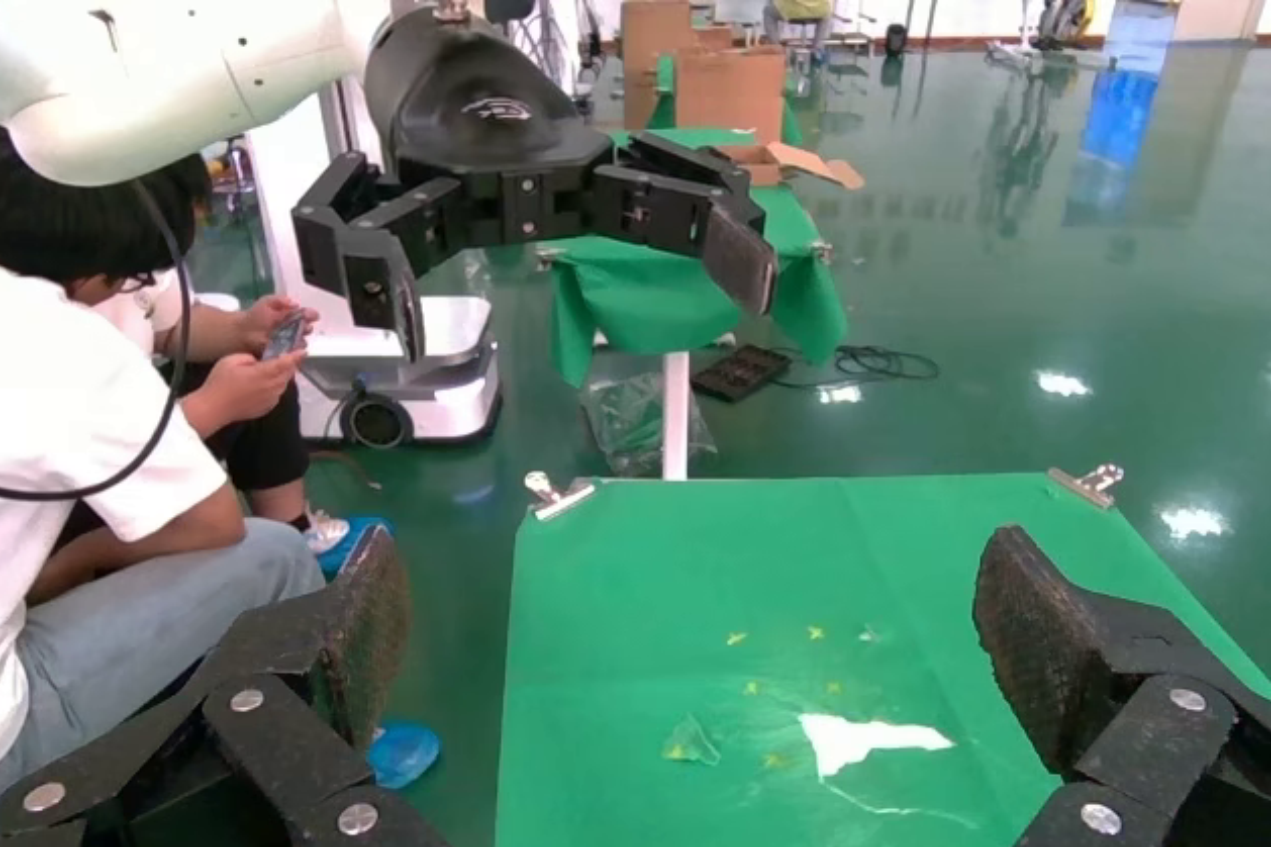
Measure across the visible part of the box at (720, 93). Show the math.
Actual size ≈ 32.9 cm
Edges: (675, 93), (783, 93)
Apparent size = 783 − 675 = 108 px
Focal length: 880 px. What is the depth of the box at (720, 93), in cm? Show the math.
Distance from the camera = focal length × actual size ÷ apparent size = 880 × 32.9 ÷ 108 = 268.1 cm
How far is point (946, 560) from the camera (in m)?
0.798
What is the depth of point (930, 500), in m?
0.880
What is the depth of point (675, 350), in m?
1.805
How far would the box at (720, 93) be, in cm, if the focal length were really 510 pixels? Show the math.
Distance from the camera = focal length × actual size ÷ apparent size = 510 × 32.9 ÷ 108 = 155.4 cm
